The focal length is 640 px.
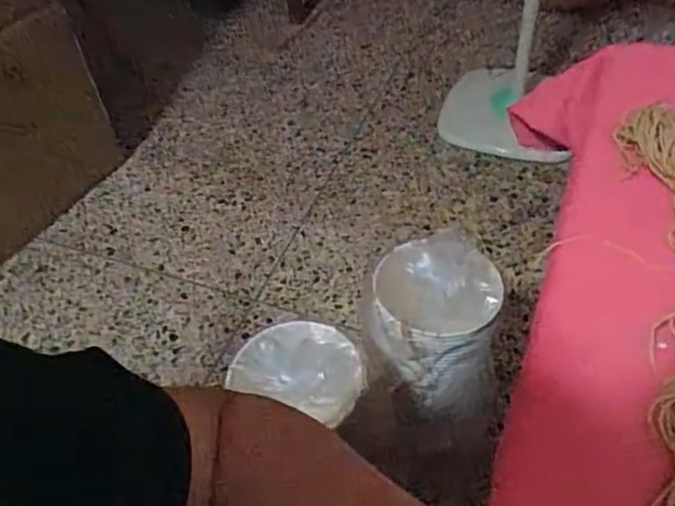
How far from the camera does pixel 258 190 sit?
1.68 metres

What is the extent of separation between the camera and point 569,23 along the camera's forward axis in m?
2.02

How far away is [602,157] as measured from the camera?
502 millimetres

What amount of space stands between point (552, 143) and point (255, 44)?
163.6cm

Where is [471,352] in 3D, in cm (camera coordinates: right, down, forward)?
(16.9, 12.6, 80.4)

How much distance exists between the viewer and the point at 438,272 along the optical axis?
80.5 cm

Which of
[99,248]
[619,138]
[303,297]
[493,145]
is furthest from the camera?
[493,145]

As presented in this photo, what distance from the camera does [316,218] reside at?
1.57 metres

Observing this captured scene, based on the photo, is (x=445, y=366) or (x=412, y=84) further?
(x=412, y=84)

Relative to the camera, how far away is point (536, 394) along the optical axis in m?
0.39

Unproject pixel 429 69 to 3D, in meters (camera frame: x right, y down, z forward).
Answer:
(0.306, -0.610, 2.121)

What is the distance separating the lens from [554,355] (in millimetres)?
385

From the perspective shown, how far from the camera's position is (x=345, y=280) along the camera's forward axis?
1.43m

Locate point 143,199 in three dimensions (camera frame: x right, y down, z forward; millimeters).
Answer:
(-506, -140, 1684)

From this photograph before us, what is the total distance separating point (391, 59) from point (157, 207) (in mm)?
954

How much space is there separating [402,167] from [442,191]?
0.464 ft

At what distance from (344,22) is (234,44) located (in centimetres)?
38.5

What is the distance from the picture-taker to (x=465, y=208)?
61.80 inches

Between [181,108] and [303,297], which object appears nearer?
[303,297]

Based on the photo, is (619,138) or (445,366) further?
(445,366)

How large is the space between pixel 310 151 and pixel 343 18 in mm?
692

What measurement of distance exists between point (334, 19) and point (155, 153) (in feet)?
2.77

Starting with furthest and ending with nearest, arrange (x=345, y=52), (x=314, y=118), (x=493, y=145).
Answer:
(x=345, y=52) > (x=314, y=118) > (x=493, y=145)
